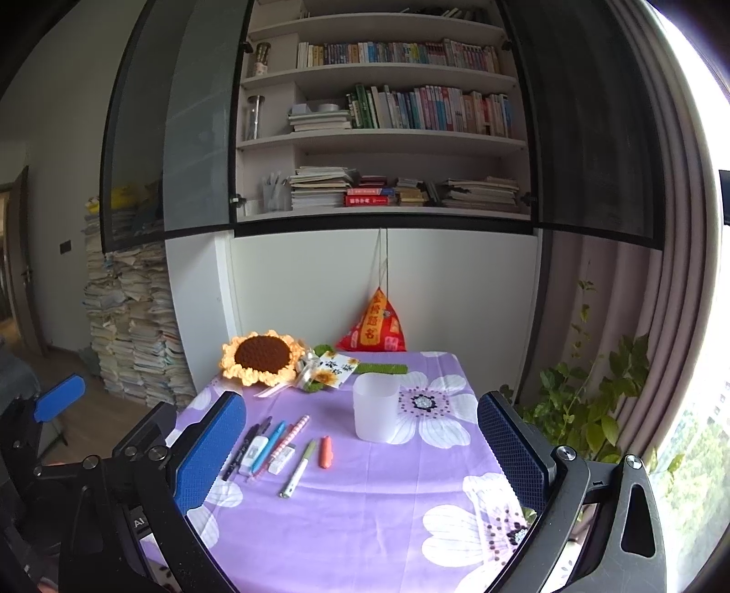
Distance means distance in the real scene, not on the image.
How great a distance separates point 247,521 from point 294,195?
0.882 m

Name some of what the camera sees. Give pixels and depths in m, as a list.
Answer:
- frosted plastic cup (374,407): 0.394 m

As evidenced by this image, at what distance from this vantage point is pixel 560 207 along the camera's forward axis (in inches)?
26.41

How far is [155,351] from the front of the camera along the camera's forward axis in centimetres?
104.5

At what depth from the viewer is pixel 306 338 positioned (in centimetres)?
94.2

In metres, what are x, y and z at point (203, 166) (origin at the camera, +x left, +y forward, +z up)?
(0.518, 0.723, 0.474)

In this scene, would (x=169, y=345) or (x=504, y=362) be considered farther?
(x=169, y=345)

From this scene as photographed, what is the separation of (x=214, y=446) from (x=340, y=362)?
1.765ft

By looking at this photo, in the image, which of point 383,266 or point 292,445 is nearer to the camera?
point 292,445

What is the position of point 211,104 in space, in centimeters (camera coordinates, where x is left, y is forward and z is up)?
(50.7, 65.0, 69.6)

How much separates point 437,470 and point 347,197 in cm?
75.9

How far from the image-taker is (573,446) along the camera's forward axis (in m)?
0.480

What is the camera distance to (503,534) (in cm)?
22.9

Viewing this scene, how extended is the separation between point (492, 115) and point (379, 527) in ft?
4.061

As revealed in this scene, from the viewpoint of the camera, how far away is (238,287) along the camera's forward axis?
0.900 meters

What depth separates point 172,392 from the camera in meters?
1.103

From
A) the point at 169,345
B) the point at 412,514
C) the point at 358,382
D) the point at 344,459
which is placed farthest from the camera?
the point at 169,345

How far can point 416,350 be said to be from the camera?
935 millimetres
